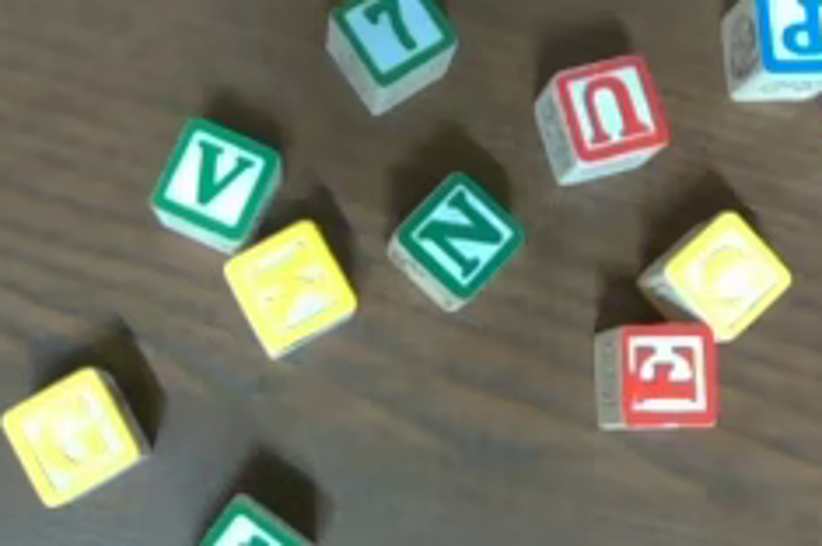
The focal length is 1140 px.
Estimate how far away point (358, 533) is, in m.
0.35
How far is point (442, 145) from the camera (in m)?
0.38
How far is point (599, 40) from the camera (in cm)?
38.6
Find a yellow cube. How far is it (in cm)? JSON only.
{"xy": [288, 285], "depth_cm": 33.4}
